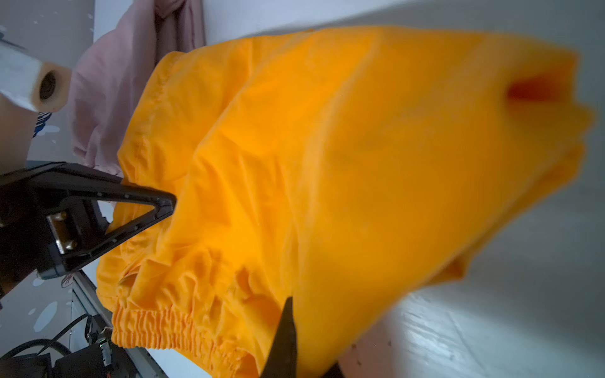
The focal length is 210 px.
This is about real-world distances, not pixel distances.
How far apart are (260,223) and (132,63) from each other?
0.26 meters

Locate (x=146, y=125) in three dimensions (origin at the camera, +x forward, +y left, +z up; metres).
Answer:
(0.174, 0.127, 0.046)

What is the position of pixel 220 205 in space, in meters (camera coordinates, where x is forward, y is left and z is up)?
(0.165, 0.063, -0.015)

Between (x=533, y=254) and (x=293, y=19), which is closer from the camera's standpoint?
(x=533, y=254)

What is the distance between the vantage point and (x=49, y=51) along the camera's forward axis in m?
0.50

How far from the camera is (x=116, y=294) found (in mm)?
196

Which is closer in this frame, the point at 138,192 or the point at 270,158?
the point at 270,158

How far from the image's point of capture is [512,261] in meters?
0.10

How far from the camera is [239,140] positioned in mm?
149

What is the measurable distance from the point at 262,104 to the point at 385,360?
0.561ft

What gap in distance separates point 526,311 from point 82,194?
0.27 metres

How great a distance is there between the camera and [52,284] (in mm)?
535

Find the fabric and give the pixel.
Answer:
[326, 164]

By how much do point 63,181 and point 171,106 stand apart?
84 mm

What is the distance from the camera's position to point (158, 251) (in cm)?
17.6

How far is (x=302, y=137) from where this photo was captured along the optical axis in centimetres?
11.9

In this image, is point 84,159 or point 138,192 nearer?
point 138,192

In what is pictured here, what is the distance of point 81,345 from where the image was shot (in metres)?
0.49
